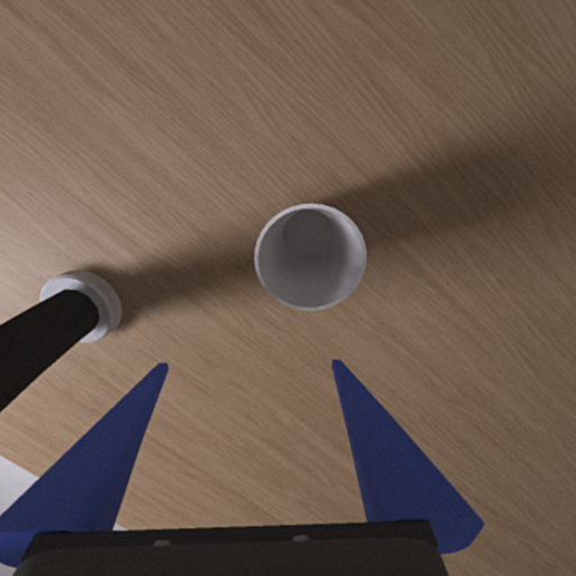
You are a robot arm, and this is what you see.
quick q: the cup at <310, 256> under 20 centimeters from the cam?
No.
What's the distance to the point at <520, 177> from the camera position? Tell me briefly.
Depth: 28.9 centimeters.
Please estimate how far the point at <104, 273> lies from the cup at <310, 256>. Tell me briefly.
That's roughly 24.4 centimeters.
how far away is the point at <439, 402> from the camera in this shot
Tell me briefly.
Somewhere near 39.4 centimeters.
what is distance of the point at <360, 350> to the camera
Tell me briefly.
37.1 centimeters from the camera.
